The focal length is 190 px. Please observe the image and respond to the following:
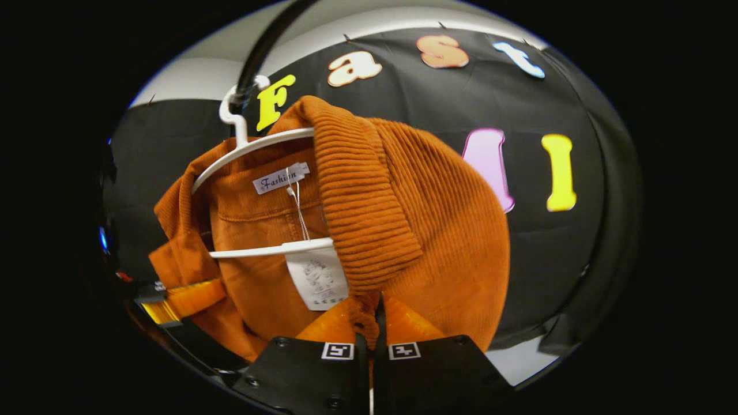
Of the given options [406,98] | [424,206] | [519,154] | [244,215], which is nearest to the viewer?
[424,206]

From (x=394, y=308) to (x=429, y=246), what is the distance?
0.171ft

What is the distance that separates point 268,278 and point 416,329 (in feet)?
0.483

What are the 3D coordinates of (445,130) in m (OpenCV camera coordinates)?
(0.234, -0.289, 0.493)

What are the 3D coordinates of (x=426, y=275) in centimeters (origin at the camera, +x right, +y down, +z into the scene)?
(3.9, 5.0, 11.7)

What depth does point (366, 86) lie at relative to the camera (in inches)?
21.37

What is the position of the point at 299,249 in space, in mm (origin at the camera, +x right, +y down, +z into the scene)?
(-52, 31, 124)

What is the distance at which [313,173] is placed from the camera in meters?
0.131

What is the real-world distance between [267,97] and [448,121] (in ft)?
2.972

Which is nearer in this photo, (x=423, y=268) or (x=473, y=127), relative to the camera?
(x=423, y=268)

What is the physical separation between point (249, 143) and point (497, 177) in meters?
0.599

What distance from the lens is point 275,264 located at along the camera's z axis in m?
0.152

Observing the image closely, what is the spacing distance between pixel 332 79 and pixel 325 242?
805mm

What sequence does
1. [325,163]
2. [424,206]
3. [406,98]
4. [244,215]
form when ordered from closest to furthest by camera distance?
[325,163] → [424,206] → [244,215] → [406,98]

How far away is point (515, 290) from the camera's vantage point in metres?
0.482

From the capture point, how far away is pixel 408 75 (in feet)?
1.596

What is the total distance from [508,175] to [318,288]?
598 mm

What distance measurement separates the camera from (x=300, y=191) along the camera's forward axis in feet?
0.445

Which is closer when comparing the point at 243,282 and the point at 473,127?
the point at 243,282

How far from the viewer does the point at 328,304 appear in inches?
5.51

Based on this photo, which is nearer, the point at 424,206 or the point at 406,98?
the point at 424,206

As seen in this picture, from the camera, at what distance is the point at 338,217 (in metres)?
0.096

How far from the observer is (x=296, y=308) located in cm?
14.8
